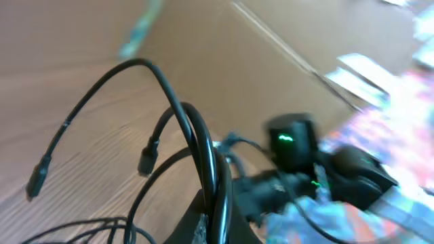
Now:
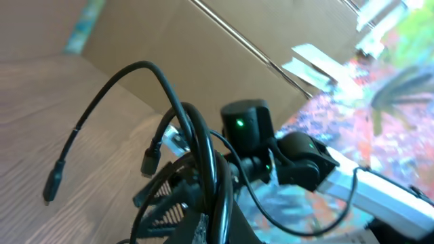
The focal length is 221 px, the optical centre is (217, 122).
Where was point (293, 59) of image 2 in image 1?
[339, 69]
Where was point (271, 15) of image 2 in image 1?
[318, 25]
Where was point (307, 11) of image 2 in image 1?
[358, 20]
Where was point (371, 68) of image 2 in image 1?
[430, 81]
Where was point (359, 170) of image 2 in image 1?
[421, 192]
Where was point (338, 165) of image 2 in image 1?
[395, 183]
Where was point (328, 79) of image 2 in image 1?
[379, 92]
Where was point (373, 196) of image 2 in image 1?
moved
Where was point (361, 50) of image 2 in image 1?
[418, 60]
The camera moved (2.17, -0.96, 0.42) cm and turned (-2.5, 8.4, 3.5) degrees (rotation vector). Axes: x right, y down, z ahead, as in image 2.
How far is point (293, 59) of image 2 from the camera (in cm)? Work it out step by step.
In image 1: (339, 69)
Lens distortion: small
Corrected for the turn = (339, 69) rotated by (2.5, -8.4, -3.5) degrees = (297, 56)
Disparity in x = 297 - 293 = 4 px, too small to triangulate
Depth by eye ≈ 79.4 cm
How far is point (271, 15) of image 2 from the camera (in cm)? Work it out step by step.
In image 1: (318, 25)
Lens distortion: small
Corrected for the turn = (318, 25) rotated by (2.5, -8.4, -3.5) degrees = (277, 14)
Disparity in x = 277 - 271 = 6 px, too small to triangulate
Depth by eye ≈ 74.4 cm
